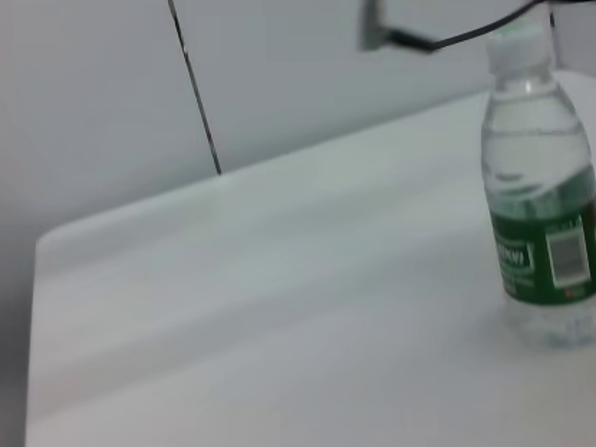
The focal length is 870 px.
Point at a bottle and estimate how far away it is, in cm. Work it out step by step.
Position in the image: (537, 170)
Edge pixels: (513, 27), (566, 346)
Size in pixels = sqrt((566 - 513)^2 + (346 - 27)^2) = 323 px
Real size: about 18.0 cm
Depth = focal length * real size / size in pixels = 870 * 18.0 / 323 = 48.5 cm
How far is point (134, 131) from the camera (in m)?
0.886
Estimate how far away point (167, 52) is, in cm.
87.8
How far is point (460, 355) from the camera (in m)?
0.503
